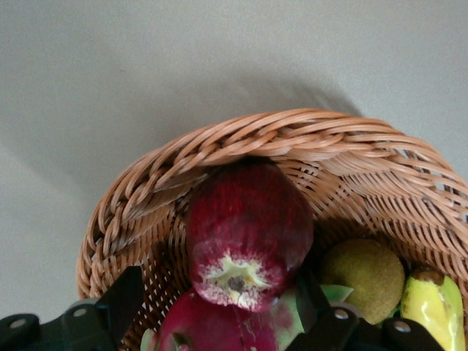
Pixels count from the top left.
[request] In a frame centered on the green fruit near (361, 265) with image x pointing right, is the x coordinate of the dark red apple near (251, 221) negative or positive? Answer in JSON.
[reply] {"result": "negative"}
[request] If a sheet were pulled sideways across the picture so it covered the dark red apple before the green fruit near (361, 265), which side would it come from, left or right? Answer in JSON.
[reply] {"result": "left"}
